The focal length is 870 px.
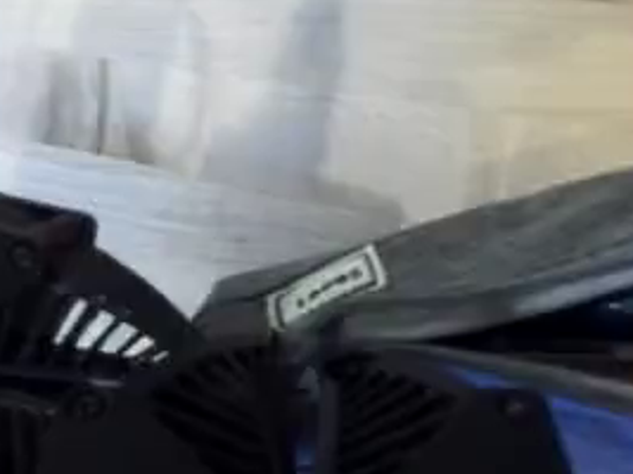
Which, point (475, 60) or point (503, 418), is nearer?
point (503, 418)

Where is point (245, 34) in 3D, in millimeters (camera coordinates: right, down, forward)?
(-31, -87, 376)

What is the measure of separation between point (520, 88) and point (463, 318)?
15.7 cm

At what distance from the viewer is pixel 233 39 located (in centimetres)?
37.9

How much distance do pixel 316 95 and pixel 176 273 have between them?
0.341 feet

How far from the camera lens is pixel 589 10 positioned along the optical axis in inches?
12.27

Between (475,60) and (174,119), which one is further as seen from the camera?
(174,119)

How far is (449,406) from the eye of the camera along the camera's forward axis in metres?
0.145

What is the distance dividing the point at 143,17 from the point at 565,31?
7.51 inches

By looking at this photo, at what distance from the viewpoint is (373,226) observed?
13.81 inches

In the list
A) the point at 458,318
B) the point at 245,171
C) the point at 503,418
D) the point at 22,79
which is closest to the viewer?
the point at 503,418

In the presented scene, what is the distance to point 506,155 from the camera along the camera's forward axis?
1.070ft

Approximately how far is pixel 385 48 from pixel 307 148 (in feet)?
0.169

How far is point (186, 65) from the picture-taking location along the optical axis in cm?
39.0

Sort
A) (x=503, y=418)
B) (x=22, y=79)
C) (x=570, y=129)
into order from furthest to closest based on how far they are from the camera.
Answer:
(x=22, y=79) > (x=570, y=129) > (x=503, y=418)

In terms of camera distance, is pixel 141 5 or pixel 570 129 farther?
pixel 141 5

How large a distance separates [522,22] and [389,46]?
0.052m

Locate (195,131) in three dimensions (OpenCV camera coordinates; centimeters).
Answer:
(-5.4, -4.7, 38.9)

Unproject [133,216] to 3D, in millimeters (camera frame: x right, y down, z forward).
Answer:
(-86, -9, 405)

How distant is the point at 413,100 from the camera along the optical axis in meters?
0.342

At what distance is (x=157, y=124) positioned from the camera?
15.67 inches

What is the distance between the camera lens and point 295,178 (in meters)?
0.366

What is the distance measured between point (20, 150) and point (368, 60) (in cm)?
19.3
